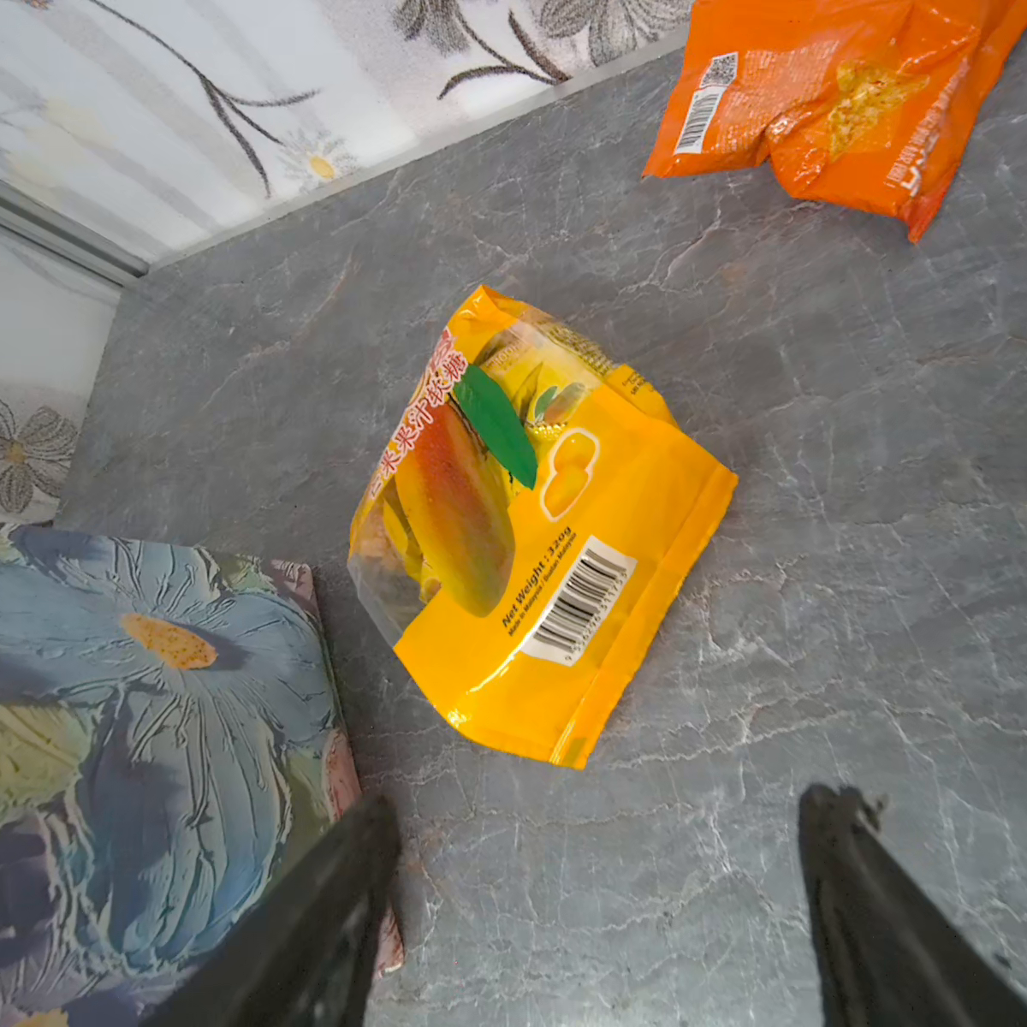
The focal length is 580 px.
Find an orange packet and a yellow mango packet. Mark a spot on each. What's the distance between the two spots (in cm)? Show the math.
Orange packet: pixel (840, 91), depth ≈ 23.5 cm
Yellow mango packet: pixel (543, 504), depth ≈ 22.4 cm
Difference across the image ≈ 19.7 cm
Depth difference = 23.5 - 22.4 = 1.1 cm
Total distance = √(difference across the image² + depth difference²) = √(19.7² + 1.1²) = 19.7 cm
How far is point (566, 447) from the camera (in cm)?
22.5
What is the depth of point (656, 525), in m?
0.208
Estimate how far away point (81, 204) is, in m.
0.549
